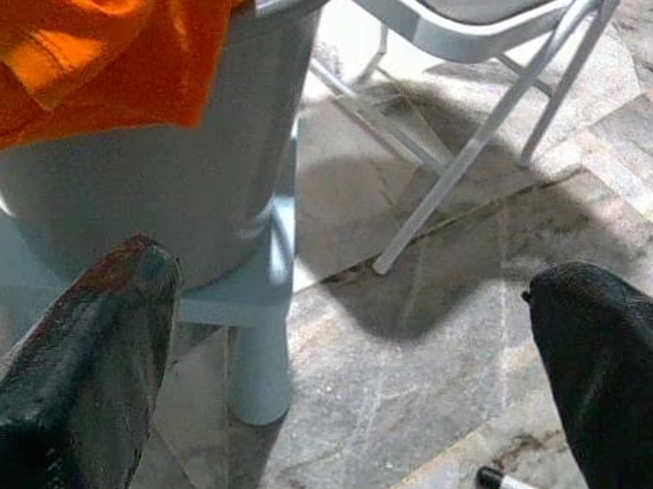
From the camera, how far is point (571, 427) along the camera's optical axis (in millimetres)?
90

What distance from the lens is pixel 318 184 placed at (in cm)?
100.8

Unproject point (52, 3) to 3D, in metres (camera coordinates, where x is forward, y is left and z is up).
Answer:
(0.199, 0.097, 0.085)

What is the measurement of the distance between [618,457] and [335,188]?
0.942 meters

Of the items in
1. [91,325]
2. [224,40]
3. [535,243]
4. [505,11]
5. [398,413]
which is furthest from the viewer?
[535,243]

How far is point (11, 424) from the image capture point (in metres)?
0.056

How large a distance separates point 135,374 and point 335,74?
1.143 m

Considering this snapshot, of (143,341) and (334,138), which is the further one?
(334,138)

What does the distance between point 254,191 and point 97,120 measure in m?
0.215

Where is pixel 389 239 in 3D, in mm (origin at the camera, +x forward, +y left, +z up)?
(968, -107, 8)

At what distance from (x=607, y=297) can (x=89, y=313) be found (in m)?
0.072

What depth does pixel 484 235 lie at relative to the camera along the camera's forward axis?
1.007 m

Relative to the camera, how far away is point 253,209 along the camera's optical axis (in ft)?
1.628

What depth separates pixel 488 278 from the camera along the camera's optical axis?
3.142 feet

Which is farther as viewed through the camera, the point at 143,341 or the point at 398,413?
the point at 398,413

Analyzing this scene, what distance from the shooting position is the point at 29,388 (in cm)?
6.0

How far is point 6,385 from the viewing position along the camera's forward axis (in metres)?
0.060
